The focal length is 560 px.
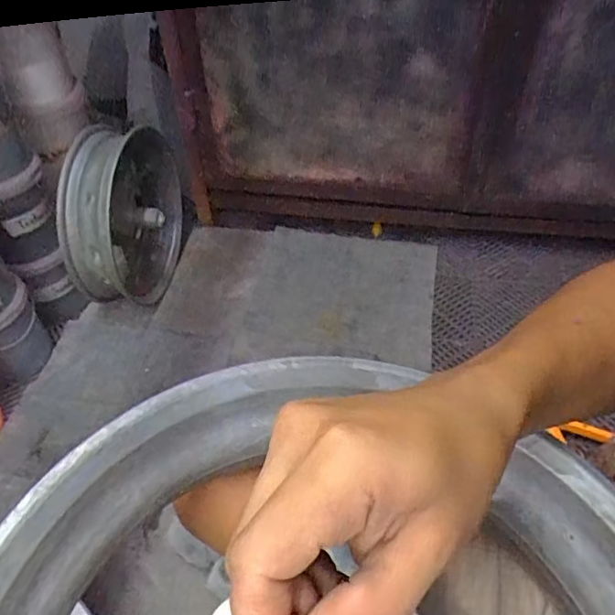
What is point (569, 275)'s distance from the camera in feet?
4.24

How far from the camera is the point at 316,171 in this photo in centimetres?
123.5

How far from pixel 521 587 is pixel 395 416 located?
0.26m

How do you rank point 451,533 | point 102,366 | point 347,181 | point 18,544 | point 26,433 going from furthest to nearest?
point 347,181, point 102,366, point 26,433, point 18,544, point 451,533

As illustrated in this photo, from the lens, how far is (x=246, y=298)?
3.991 ft

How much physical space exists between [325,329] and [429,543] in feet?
3.19

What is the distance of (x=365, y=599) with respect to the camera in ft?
0.56

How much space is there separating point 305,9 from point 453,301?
651 millimetres

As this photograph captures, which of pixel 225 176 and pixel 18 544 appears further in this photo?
pixel 225 176

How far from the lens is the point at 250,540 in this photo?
6.58 inches

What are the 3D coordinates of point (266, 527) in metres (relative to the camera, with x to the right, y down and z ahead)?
(-0.012, 0.066, 0.166)

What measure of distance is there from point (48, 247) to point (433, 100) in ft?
2.41

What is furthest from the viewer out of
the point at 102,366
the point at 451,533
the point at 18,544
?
the point at 102,366

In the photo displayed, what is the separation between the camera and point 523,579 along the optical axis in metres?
0.37

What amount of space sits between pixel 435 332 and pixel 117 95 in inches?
36.42

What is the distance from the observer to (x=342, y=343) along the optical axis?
1.14 metres

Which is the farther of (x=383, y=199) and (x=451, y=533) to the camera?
(x=383, y=199)

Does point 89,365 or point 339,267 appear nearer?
point 89,365

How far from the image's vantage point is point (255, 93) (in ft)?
3.56

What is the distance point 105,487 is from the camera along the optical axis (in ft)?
0.96

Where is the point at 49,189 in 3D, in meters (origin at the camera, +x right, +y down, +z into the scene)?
(-0.469, -0.214, 1.011)

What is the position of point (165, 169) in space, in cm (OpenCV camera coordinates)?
(-30.9, -29.9, 120.5)

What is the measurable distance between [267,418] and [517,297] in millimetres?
1026
